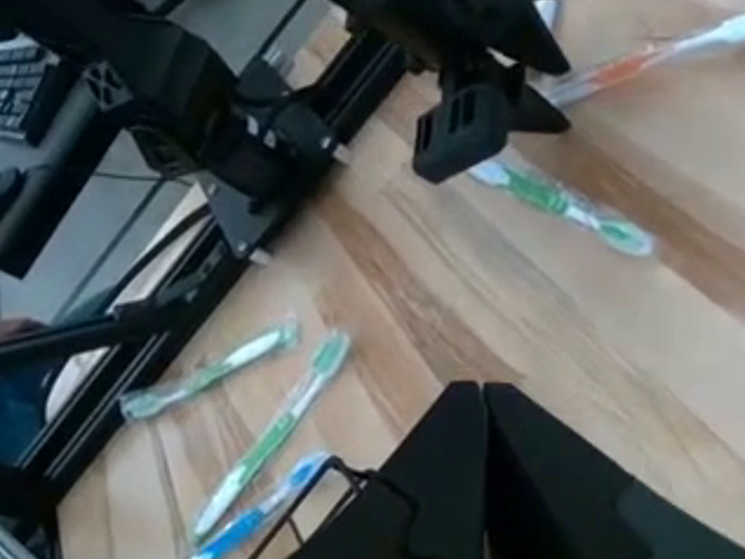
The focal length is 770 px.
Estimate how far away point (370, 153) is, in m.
0.593
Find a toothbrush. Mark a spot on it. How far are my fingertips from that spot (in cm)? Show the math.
Where the fingertips would meet: at (484, 412), depth ≈ 10.9 cm
Toothbrush: at (327, 360), depth ≈ 51.3 cm
Ahead = object depth - fingertip depth = 51.3 - 10.9 = 40.4 cm
Right of the fingertips ≈ -6.6 cm
Down from the fingertips ≈ 3.4 cm
Total distance = sqrt(ahead^2 + right^2 + down^2) = sqrt(40.4^2 + (-6.6)^2 + 3.4^2) = 41.1 cm
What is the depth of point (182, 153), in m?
0.560
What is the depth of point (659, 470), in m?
0.339
